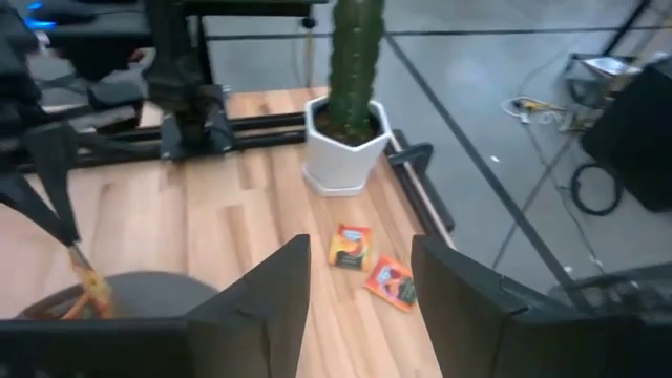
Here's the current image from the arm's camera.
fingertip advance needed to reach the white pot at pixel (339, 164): 42.9 centimeters
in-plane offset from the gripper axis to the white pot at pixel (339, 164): 0.1 centimeters to the left, 9.6 centimeters down
